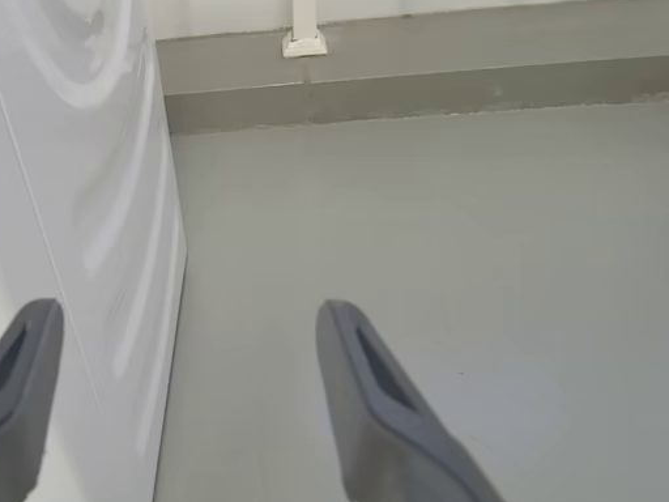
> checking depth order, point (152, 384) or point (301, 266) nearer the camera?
Point (152, 384)
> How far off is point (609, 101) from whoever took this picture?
100.9 cm
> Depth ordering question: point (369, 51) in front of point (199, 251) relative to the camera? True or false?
False
